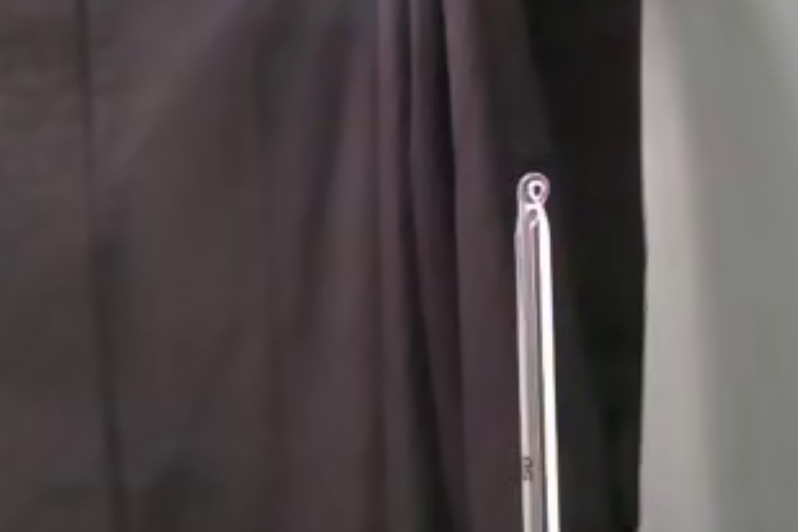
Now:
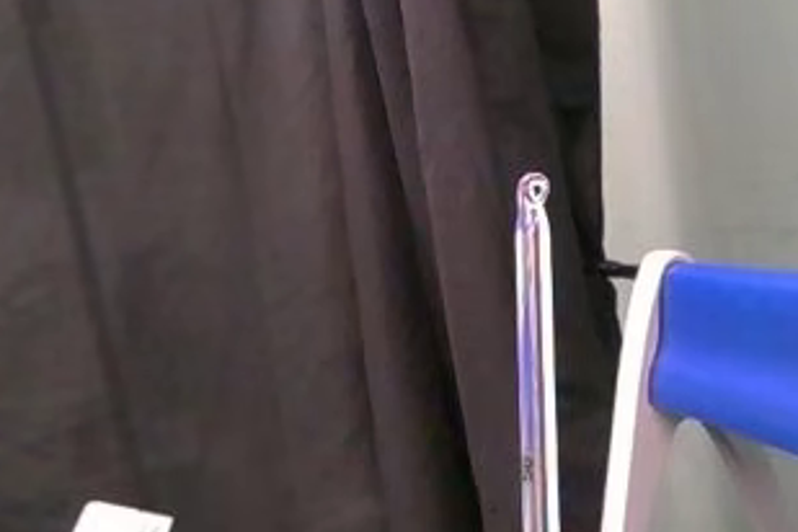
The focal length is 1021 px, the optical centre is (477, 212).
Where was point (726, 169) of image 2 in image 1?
[767, 473]
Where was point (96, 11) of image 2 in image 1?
[163, 269]
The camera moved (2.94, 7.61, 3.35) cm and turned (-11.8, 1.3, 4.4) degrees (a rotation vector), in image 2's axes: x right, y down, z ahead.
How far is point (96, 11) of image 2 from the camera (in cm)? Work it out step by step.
Same point in image 1: (163, 269)
Lens distortion: small
Corrected for the turn = (163, 269) rotated by (11.8, -1.3, -4.4) degrees = (132, 83)
Disparity in y = 83 - 11 = 72 px
Pixels from centre = 83 - 212 = -129 px
Depth = (focal length * move down - pixels from centre * move ahead) / disparity = (1021 * 7.61 - (-129) * 3.35) / 72 = (7769.81 - (-432.15)) / 72 = 8201.96 / 72 = 113.9 cm
